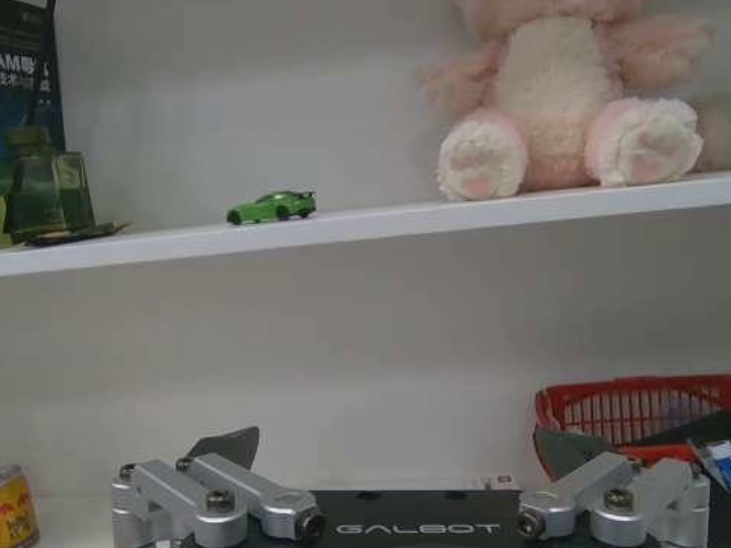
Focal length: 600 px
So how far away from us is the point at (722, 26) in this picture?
About 0.616 meters
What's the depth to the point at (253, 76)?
About 0.682 meters
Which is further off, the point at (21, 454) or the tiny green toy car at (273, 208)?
The point at (21, 454)
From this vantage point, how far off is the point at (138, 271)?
About 0.736 meters
